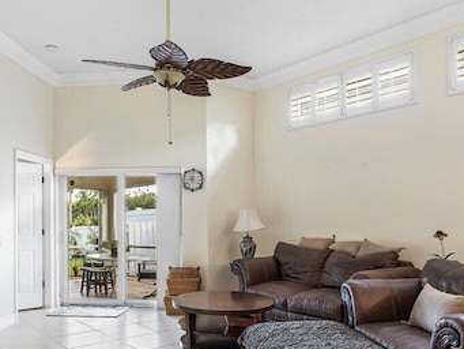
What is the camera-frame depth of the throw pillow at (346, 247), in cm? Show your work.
Edge pixels: (330, 247), (360, 247)
Physical size parallel to the image plane ≈ 35.1 cm
Size in the image = 360 − 330 = 30 px
Focal length ≈ 440 px
Distance from the camera = focal length × physical size ÷ size in the image = 440 × 35.1 ÷ 30 = 514.8 cm
